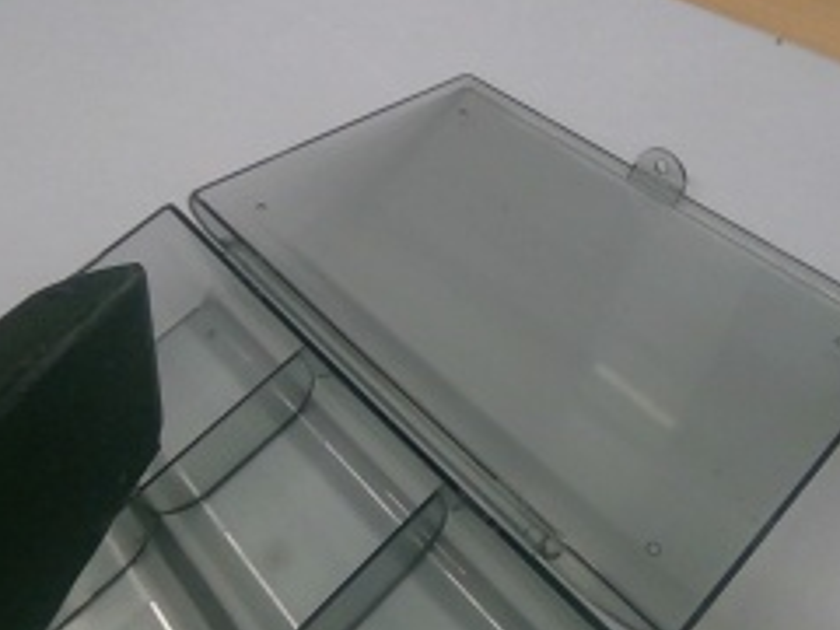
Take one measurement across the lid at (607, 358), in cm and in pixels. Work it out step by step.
Physical size ≈ 20.2 cm
Edge pixels: (326, 137), (785, 499)
Size in pixels = √((785 − 326)² + (499 − 137)²) = 585 px
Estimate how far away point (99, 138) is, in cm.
33.1
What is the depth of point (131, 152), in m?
0.322
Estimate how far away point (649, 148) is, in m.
0.272
